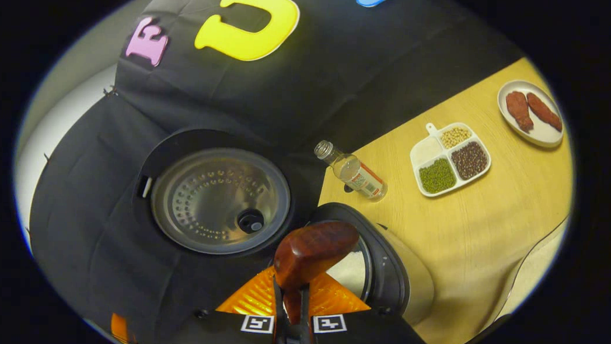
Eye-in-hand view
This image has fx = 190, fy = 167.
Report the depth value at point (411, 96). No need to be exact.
Roughly 46 cm

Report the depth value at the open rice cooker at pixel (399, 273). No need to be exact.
Roughly 13 cm

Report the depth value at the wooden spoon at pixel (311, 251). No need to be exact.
Roughly 7 cm

